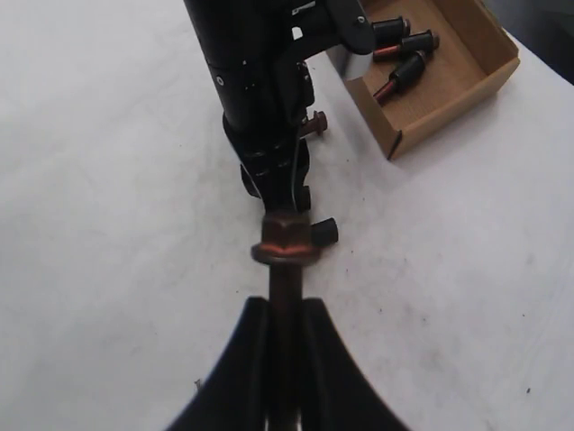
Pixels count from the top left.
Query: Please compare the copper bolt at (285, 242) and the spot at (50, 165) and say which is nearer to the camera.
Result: The copper bolt at (285, 242), by the look of it.
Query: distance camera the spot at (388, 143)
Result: Looks like 33.4 centimeters.
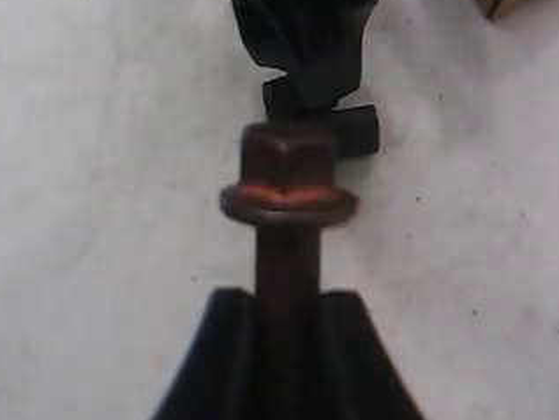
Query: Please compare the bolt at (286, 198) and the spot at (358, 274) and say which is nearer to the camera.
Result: The bolt at (286, 198), by the look of it.
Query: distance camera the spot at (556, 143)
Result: Looks like 33.6 centimeters.
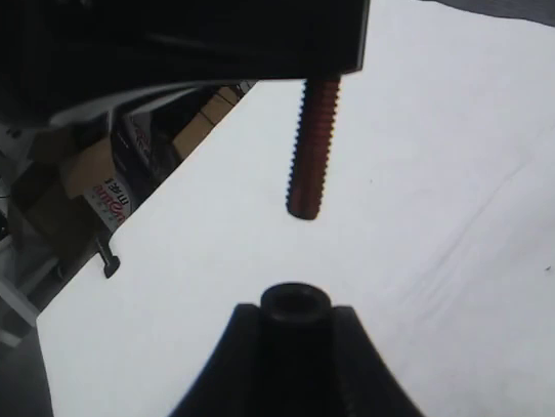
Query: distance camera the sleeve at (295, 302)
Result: Looks like 10.7 centimeters.
